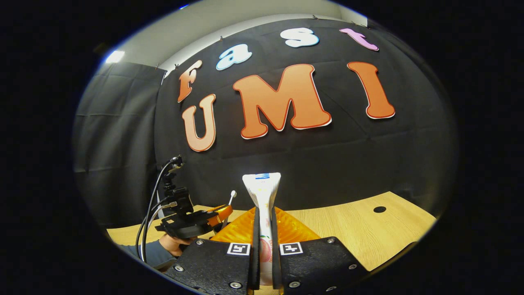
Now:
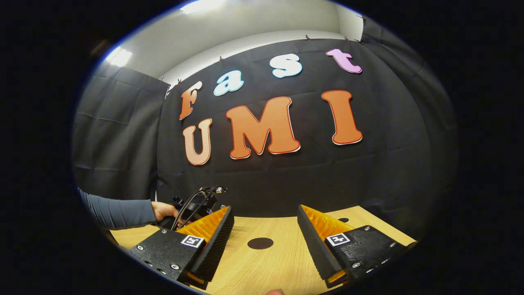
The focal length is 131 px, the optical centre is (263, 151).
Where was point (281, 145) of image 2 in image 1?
[308, 117]
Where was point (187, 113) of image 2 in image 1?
[186, 93]
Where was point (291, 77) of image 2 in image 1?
[308, 46]
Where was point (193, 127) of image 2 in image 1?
[193, 107]
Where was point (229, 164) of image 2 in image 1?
[241, 146]
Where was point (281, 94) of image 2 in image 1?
[300, 62]
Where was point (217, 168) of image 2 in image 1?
[225, 152]
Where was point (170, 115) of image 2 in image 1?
[167, 100]
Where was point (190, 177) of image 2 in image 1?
[194, 167]
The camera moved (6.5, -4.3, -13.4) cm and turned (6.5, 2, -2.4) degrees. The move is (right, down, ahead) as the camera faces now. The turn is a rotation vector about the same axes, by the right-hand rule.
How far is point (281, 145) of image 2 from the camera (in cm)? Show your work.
Same point in image 1: (308, 117)
Lens distortion: too large to triangulate
Depth by eye ~ 57.7 cm
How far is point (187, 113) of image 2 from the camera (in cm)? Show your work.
Same point in image 1: (186, 93)
Lens distortion: too large to triangulate
Depth by eye ~ 83.3 cm
